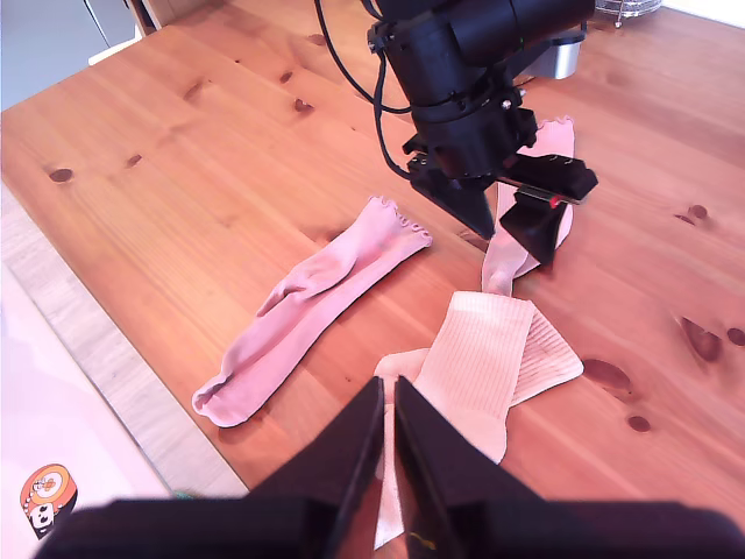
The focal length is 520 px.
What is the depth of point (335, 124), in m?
0.610
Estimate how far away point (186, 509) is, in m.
0.056
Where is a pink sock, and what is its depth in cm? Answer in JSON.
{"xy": [324, 284], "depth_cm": 46.0}
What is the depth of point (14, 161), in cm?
64.1
